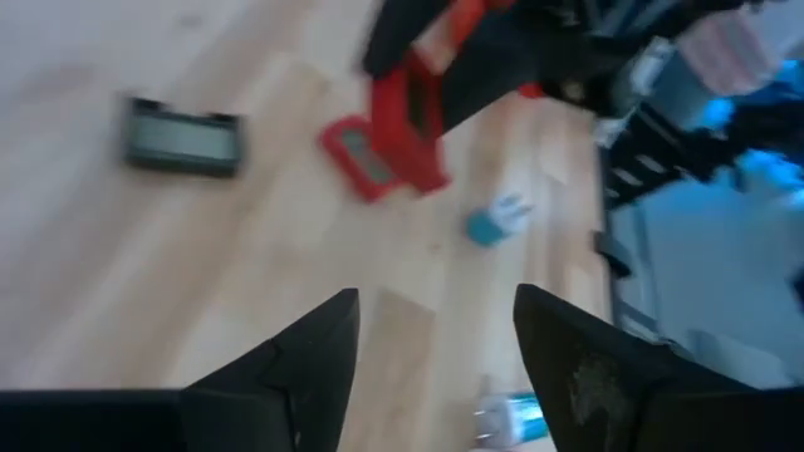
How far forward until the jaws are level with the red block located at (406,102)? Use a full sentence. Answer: The gripper's remaining advance to be level with the red block located at (406,102) is 5.1 centimetres.
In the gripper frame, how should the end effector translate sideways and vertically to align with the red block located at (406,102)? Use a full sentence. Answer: The in-plane displacement from the gripper axis to the red block located at (406,102) amounts to 1.0 centimetres left and 4.9 centimetres up.
